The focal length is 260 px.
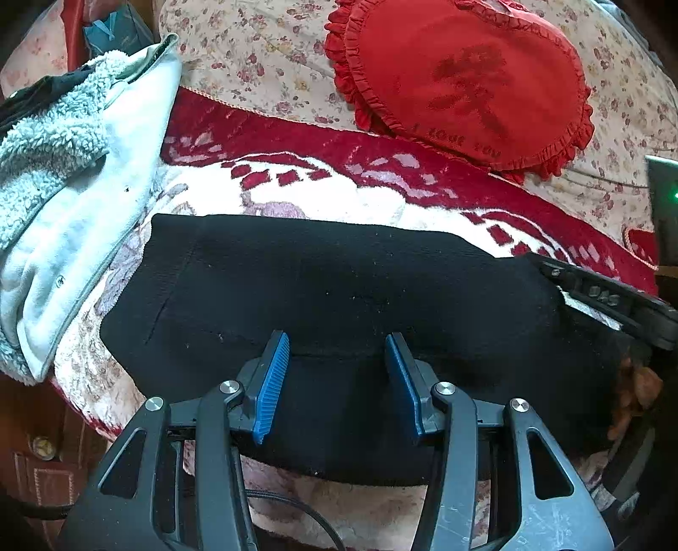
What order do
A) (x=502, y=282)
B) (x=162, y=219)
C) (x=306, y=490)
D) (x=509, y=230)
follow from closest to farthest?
(x=306, y=490)
(x=502, y=282)
(x=162, y=219)
(x=509, y=230)

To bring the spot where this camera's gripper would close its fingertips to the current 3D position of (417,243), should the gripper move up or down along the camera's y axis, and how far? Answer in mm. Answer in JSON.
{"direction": "up", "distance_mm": 54}

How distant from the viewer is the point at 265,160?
25.0 cm

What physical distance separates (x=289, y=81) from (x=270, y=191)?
31.0 centimetres

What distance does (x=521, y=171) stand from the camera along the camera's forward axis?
330mm

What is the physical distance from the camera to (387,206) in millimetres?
196

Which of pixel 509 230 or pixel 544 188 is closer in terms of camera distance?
pixel 509 230

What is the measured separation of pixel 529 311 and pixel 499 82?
0.296m

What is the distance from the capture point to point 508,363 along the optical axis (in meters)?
0.115

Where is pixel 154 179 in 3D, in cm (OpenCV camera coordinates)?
(-21.2, -11.5, 23.4)

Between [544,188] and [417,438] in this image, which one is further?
[544,188]

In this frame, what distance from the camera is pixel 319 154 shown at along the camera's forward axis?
0.251 metres

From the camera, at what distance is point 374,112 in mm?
333

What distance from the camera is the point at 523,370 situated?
0.113m

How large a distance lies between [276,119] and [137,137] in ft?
0.619

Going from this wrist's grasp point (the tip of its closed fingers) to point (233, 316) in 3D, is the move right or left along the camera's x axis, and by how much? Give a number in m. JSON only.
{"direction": "left", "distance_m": 0.052}

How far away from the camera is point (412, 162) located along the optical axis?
23.7 centimetres

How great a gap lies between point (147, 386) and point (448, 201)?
0.866ft

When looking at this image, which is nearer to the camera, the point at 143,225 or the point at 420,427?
the point at 420,427

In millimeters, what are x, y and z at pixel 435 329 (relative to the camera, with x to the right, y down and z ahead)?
(50, 26, 124)

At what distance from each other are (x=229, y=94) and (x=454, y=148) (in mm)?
383

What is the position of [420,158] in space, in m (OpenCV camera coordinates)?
(0.091, -0.128, 0.248)

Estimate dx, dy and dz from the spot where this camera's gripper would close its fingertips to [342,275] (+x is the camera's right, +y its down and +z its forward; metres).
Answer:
(0.003, -0.036, 0.001)

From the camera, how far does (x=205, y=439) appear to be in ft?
0.172

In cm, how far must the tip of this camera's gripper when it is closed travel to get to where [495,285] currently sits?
9.9

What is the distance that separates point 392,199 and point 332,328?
0.406ft

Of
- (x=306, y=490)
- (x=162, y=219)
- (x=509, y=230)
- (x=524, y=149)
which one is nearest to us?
(x=306, y=490)
